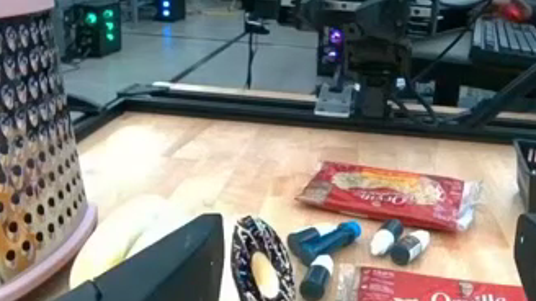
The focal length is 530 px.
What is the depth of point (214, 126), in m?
0.732
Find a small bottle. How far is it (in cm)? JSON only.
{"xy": [389, 233], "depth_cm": 45.8}
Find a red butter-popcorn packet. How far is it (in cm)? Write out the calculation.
Pixel: (368, 192)
Edge pixels: (308, 183), (474, 209)
Size in pixels = √((474 − 308)² + (209 − 183)²) = 168 px
Actual size ≈ 17.2 cm
Depth = focal length × actual size ÷ size in pixels = 530 × 17.2 ÷ 168 = 54.3 cm
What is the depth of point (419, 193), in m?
0.540
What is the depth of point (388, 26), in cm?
55.8
